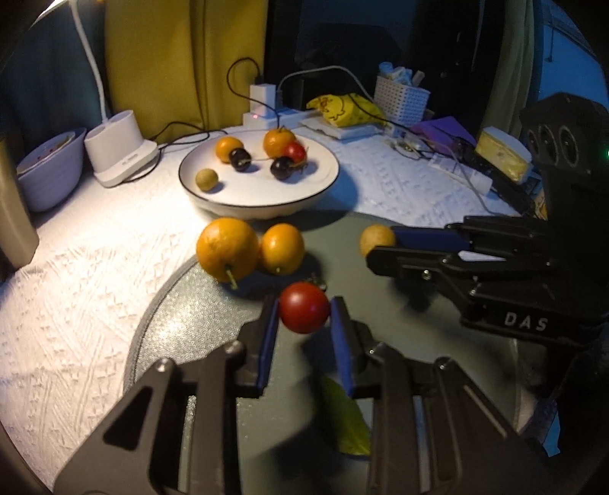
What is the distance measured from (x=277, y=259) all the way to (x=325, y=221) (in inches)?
3.27

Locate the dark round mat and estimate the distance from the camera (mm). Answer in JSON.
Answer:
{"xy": [198, 335], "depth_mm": 132}

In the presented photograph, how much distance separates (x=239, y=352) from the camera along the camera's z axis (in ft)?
0.25

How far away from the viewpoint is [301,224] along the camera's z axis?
0.21 meters

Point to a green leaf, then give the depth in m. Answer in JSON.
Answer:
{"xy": [348, 419], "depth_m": 0.103}

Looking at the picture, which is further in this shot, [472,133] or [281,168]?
[472,133]

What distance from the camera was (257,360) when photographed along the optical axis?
74mm

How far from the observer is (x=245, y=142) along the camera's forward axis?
29.0cm

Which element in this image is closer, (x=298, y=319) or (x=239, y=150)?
(x=298, y=319)

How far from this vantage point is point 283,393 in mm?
115

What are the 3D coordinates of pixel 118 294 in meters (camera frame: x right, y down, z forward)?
(-0.145, 0.038, 0.139)

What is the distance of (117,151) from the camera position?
0.785 feet

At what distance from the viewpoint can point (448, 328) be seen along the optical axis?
15.0 cm

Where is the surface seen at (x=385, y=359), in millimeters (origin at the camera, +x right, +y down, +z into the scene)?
(29, 39, 71)

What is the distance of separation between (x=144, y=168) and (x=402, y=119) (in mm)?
501

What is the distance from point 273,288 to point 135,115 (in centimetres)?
36.0

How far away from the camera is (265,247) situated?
0.15 metres

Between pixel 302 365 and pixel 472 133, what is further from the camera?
pixel 472 133

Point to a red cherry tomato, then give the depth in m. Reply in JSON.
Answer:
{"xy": [305, 307], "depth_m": 0.111}
